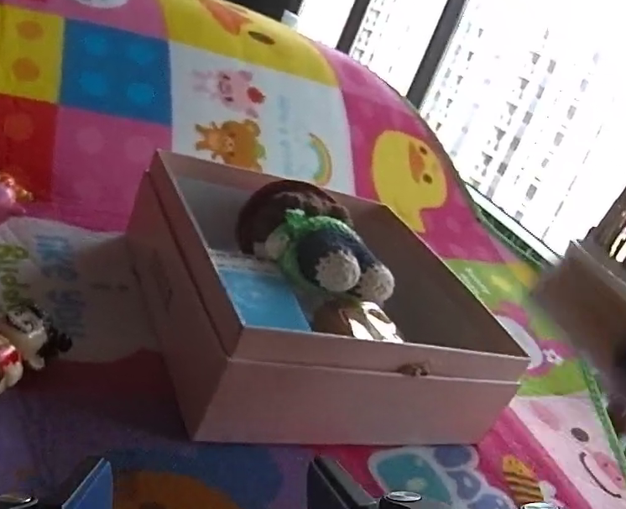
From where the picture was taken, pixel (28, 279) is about 0.340 metres away.
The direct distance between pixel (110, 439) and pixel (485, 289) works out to 0.465 metres.
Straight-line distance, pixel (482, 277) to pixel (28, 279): 0.473 metres.
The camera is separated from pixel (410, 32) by 3.032 metres.
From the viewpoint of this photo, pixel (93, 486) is 0.108 metres away.
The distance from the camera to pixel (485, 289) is 0.637 metres.
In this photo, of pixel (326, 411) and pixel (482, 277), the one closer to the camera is pixel (326, 411).
